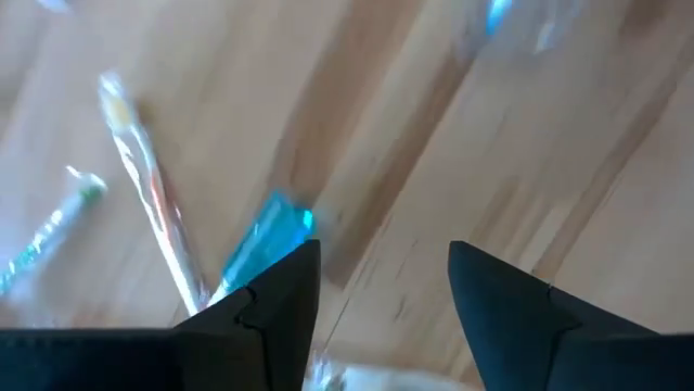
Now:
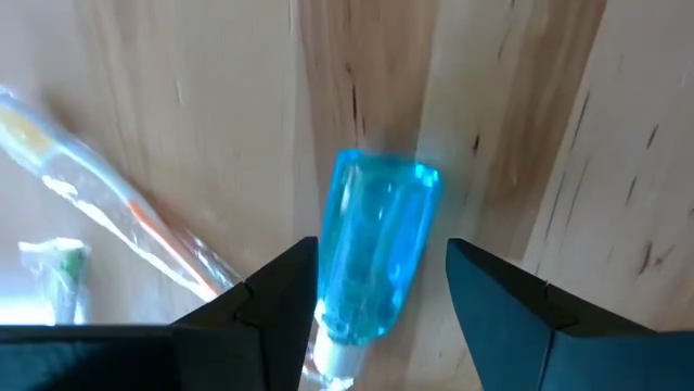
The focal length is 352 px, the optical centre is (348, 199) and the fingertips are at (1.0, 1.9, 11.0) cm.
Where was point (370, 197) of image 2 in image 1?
[278, 220]
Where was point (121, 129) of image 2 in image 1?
[172, 135]
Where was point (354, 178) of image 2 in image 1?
[275, 210]
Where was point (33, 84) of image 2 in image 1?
[138, 89]
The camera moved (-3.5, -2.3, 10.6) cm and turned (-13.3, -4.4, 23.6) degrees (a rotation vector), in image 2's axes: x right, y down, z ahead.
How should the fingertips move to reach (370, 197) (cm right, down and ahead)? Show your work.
Match in image 1: (278, 220)
Lens distortion: small
Without the rotation = (278, 220) rotated by (13.3, 4.4, -23.6) degrees = (302, 161)
Disparity in x = 302 - 370 = -68 px
Pixels from centre = 302 - 348 = -46 px
Depth = (focal length * move right - pixels from centre * move ahead) / disparity = (352 * (-3.5) - (-46) * 10.6) / (-68) = (-1232 - (-487.6)) / (-68) = -744.4 / (-68) = 10.9 cm
Right of the camera = (x - centre x) * depth / focal length = (370 - 348) * 10.9 / 352 = 0.7 cm
Down from the camera = (y - centre y) * depth / focal length = (197 - 199) * 10.9 / 352 = -0.1 cm
Offset = (right, down, depth) - fingertips = (0.7, -0.1, 10.9) - (1.0, 1.9, 11.0) = (-0.3, -2.0, -0.1) cm
Would closing now pinch that exact spot? no
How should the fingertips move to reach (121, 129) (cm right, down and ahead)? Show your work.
Match in image 1: (172, 135)
Lens distortion: small
Without the rotation = (172, 135) rotated by (13.3, 4.4, -23.6) degrees = (170, 126)
Disparity in x = 170 - 121 = 49 px
Pixels from centre = 170 - 348 = -178 px
Depth = (focal length * move right - pixels from centre * move ahead) / disparity = (352 * (-3.5) - (-178) * 10.6) / 49 = (-1232 - (-1886.8)) / 49 = 654.8 / 49 = 13.4 cm
Right of the camera = (x - centre x) * depth / focal length = (121 - 348) * 13.4 / 352 = -8.6 cm
Down from the camera = (y - centre y) * depth / focal length = (129 - 199) * 13.4 / 352 = -2.7 cm
Offset = (right, down, depth) - fingertips = (-8.6, -2.7, 13.4) - (1.0, 1.9, 11.0) = (-9.6, -4.6, 2.4) cm
Would closing now pinch that exact spot? no
